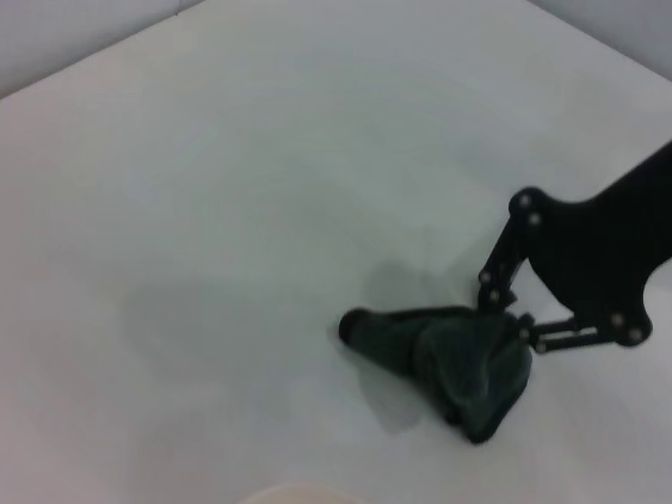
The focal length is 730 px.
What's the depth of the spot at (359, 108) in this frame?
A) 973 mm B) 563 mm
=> B
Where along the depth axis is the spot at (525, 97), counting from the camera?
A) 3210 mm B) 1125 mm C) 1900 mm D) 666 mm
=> D
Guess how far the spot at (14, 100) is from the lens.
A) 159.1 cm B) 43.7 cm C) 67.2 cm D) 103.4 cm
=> B
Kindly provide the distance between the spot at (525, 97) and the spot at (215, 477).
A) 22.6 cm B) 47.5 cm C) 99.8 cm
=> B
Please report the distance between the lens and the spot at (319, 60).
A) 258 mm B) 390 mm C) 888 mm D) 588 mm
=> D
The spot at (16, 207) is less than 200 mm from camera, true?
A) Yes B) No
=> B
